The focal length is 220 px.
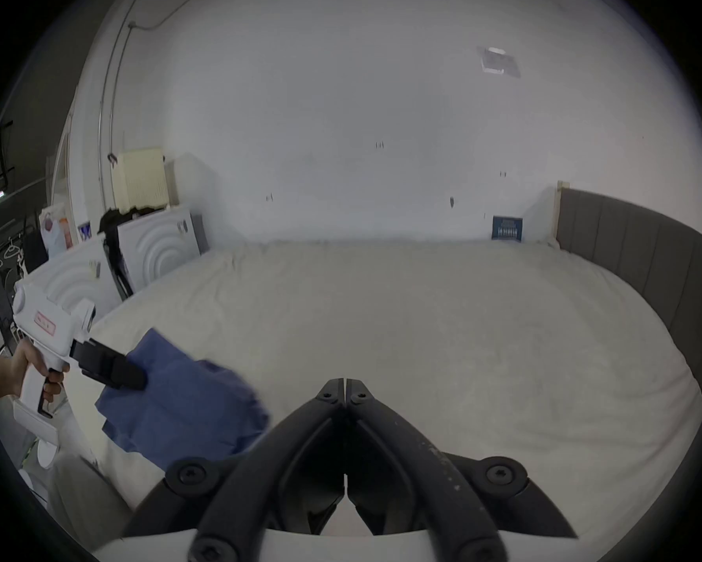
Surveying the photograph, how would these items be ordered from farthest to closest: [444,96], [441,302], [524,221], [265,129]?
[265,129] → [524,221] → [444,96] → [441,302]

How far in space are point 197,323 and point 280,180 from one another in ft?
3.030

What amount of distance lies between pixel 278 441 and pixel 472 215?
1180mm

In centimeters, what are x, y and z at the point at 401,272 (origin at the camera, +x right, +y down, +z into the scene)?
(15.3, -2.6, 66.2)

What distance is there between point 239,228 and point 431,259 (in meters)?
1.182

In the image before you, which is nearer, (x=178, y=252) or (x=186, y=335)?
(x=186, y=335)

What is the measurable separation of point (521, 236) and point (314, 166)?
115.3 cm

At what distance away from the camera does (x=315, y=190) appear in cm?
110.9

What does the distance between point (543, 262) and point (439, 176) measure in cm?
60.9

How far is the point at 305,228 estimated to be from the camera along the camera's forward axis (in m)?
1.208

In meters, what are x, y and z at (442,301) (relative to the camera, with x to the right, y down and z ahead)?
(0.214, 0.048, 0.490)

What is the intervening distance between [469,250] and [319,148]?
34.12 inches

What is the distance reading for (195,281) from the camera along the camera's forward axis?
2.479 ft

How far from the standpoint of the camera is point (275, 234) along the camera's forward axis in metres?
1.270

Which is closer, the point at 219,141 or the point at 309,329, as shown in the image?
the point at 309,329

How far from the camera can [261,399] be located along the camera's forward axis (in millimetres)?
291

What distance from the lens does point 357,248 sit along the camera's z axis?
0.941 m

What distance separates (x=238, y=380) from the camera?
0.316 metres

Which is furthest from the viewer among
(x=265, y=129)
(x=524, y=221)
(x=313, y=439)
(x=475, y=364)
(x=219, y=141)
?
(x=219, y=141)

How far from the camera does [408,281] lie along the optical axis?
1.984 ft

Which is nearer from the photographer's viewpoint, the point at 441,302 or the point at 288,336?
the point at 288,336

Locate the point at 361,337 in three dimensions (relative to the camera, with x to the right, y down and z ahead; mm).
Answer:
(20, 106, 412)

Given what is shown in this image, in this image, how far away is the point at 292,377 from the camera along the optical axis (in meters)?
0.333
